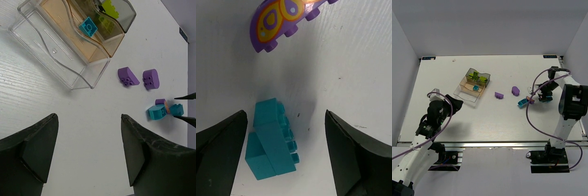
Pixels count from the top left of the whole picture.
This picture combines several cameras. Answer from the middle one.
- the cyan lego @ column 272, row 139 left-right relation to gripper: Left
